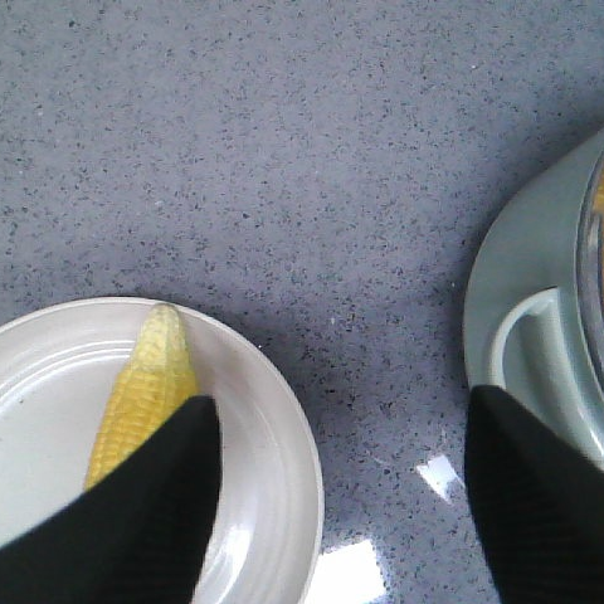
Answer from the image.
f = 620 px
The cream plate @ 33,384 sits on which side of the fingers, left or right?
Left, I think.
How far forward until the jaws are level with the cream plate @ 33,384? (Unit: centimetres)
Something like 17.3 centimetres.
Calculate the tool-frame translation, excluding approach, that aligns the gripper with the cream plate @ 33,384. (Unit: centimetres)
You'd move 15.1 centimetres to the left and 9.3 centimetres down.
